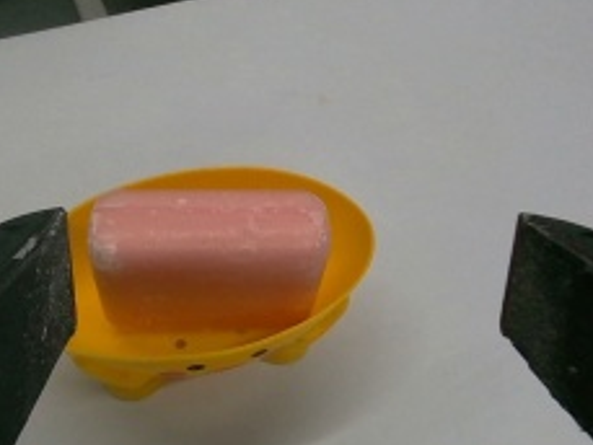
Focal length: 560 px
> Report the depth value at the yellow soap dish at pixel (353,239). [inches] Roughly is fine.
8 inches
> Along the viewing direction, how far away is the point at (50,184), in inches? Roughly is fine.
11 inches
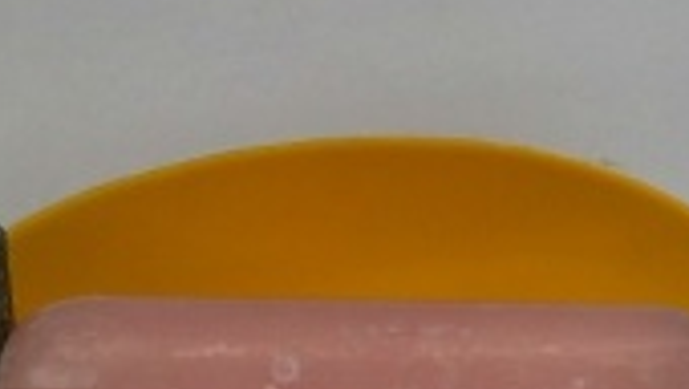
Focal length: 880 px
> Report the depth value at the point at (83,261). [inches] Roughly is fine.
5 inches
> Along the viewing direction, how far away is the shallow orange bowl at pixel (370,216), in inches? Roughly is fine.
5 inches
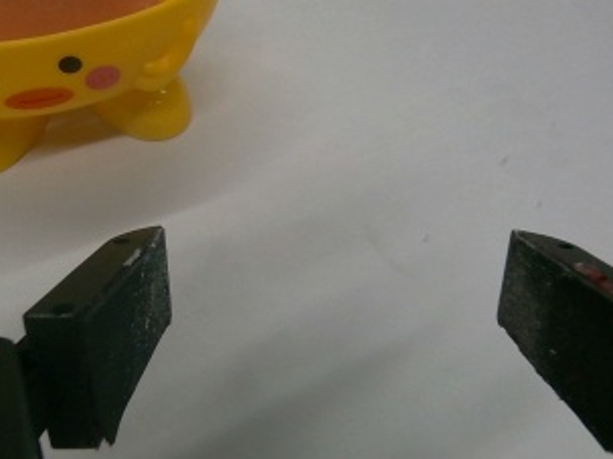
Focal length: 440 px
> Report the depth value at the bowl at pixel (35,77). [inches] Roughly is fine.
4 inches
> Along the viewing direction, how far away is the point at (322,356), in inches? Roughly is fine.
5 inches
